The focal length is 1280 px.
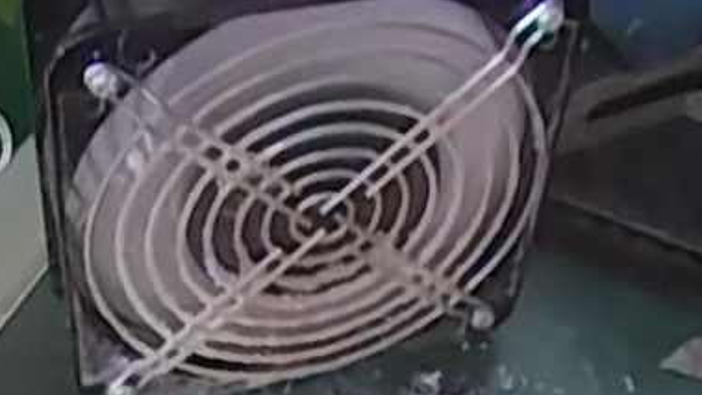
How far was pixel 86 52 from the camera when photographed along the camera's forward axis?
306 millimetres

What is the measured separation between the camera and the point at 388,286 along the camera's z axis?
1.319ft

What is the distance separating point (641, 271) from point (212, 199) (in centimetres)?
18.8

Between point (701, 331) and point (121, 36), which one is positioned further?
point (701, 331)

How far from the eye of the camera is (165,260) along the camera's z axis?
0.363 metres

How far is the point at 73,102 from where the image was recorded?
31.4 centimetres

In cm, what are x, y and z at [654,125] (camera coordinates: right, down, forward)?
(10.5, -2.5, 44.7)

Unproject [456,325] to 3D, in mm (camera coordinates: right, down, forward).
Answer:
(35, 43, 435)

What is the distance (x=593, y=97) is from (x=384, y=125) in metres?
0.162

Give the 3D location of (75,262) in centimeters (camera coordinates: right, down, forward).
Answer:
(-7.8, 1.8, 35.9)

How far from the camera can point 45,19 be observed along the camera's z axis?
0.354 metres

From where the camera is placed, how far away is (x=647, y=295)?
0.467 metres

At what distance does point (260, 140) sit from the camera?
1.133 feet

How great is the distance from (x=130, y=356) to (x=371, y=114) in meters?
0.109

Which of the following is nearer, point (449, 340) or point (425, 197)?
point (425, 197)

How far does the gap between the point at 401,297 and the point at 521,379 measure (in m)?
0.056

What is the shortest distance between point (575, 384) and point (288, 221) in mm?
127

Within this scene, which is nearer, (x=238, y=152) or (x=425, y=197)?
(x=238, y=152)

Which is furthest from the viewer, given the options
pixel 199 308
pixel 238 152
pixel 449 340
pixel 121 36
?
pixel 449 340

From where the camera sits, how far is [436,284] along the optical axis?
41.0 cm

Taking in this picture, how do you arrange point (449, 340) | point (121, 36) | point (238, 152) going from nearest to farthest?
point (121, 36), point (238, 152), point (449, 340)

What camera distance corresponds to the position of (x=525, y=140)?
38.3 centimetres

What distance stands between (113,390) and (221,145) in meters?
0.102
